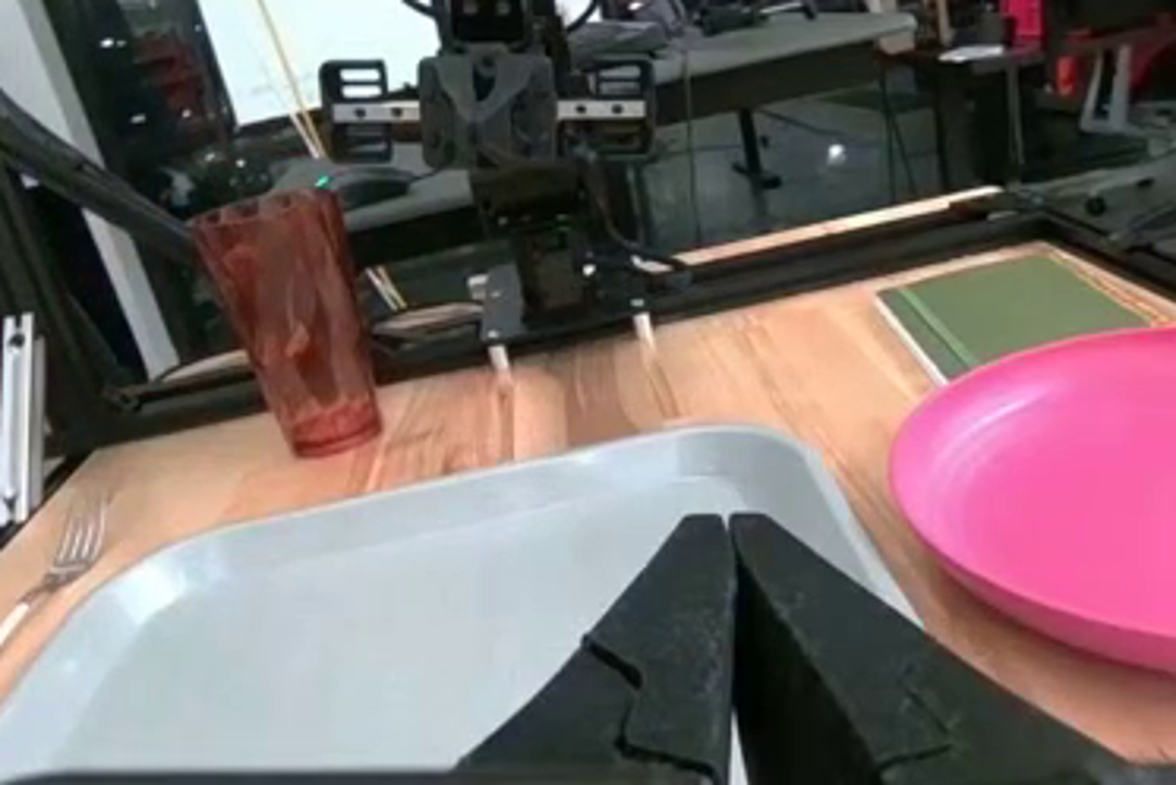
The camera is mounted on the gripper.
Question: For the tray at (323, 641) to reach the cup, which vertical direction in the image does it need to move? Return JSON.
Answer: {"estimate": "up"}

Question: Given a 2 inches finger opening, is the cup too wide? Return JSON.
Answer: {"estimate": true}

